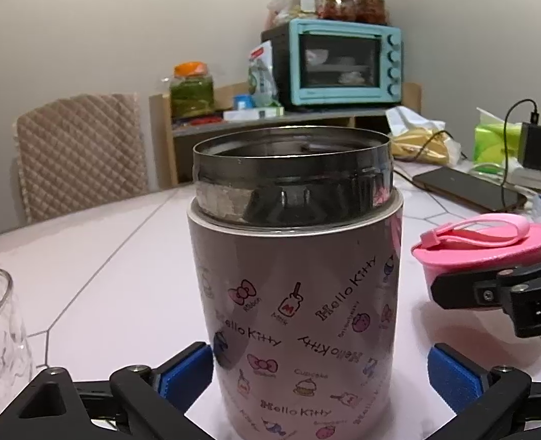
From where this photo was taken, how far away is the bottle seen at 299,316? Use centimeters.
11.6

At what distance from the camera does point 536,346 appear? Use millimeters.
184

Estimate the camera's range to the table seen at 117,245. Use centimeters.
39.1

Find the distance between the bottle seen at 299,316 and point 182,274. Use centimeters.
21.9

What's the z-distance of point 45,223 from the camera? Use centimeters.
49.5

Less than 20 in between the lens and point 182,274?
Yes

